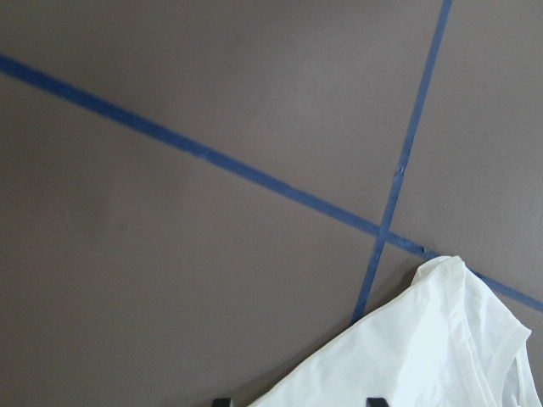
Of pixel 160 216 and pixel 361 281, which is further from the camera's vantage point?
pixel 361 281

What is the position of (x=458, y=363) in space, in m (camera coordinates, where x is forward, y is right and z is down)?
(0.329, 0.156, 0.132)

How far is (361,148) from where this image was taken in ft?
0.967

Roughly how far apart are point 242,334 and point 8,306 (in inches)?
5.33

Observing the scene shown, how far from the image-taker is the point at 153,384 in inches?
9.53

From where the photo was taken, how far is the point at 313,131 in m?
0.278

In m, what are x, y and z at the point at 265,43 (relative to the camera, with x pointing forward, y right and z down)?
(0.257, -0.004, -0.106)

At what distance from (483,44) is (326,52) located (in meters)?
0.155

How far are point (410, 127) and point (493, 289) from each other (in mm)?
169

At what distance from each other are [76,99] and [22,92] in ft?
0.084

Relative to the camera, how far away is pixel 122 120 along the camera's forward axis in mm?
221

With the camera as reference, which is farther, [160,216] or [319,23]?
[319,23]

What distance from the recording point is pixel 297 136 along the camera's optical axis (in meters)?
0.273

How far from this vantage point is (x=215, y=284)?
25.0cm

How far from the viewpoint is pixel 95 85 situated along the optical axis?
21.5 cm

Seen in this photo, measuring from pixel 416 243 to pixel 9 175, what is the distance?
282 millimetres

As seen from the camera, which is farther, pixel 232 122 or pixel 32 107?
pixel 232 122

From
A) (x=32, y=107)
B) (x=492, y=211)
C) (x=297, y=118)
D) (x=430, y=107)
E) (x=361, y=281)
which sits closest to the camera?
(x=32, y=107)

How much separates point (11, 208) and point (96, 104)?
70mm

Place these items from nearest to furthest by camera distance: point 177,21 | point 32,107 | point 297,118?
point 32,107, point 177,21, point 297,118

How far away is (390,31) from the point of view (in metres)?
0.298

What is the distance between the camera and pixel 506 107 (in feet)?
1.145

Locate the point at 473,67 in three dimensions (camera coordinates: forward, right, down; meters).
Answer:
(0.332, 0.169, -0.117)
